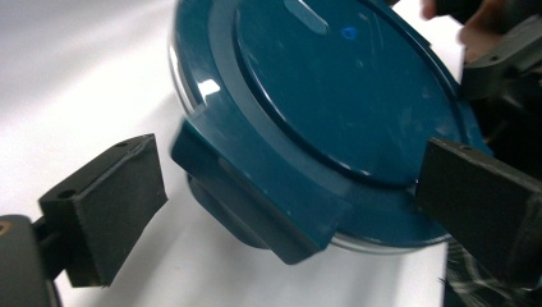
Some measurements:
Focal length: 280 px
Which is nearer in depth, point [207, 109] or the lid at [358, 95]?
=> Point [207, 109]
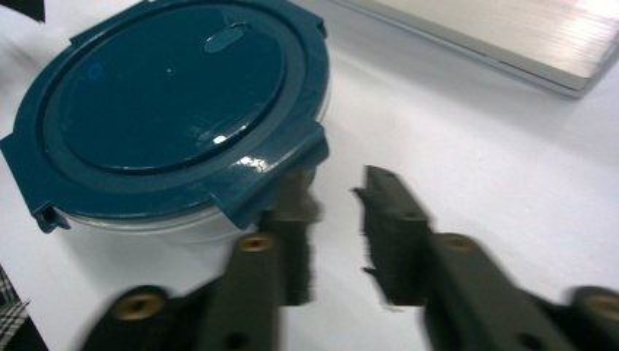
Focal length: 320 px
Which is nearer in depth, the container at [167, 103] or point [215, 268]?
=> The container at [167, 103]
